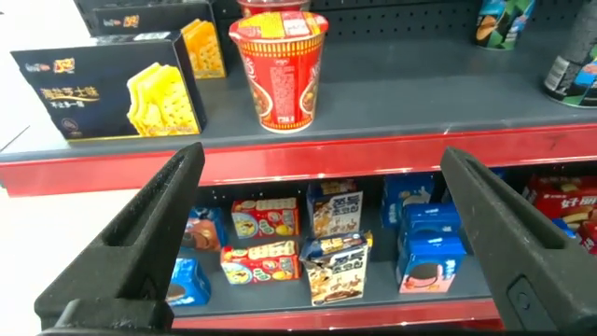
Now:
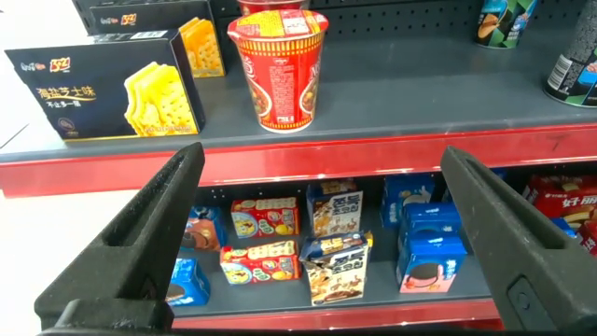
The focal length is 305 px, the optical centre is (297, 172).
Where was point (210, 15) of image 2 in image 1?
[211, 17]
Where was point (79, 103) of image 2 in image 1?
[83, 103]
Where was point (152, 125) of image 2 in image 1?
[154, 125]
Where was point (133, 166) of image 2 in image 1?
[136, 166]
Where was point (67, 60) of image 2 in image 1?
[71, 61]
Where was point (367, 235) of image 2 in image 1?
[366, 235]
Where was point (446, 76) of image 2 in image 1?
[445, 77]
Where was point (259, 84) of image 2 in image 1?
[260, 85]
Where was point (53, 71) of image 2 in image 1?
[58, 72]
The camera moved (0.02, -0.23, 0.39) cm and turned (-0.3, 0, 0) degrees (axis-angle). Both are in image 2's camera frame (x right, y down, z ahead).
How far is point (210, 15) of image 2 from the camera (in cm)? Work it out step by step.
Match in image 1: (211, 17)
Lens distortion: small
With the camera's turn undone = (211, 17) rotated by (0.3, 0, 0) degrees = (211, 15)
Disparity in x = 211 - 210 = 1 px, too small to triangulate
Depth by eye ≈ 40.9 cm
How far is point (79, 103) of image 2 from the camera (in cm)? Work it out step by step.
Match in image 1: (83, 103)
Lens distortion: small
With the camera's turn undone = (83, 103) rotated by (0.3, 0, 0) degrees = (83, 101)
Disparity in x = 83 - 79 = 4 px, too small to triangulate
Depth by eye ≈ 32.6 cm
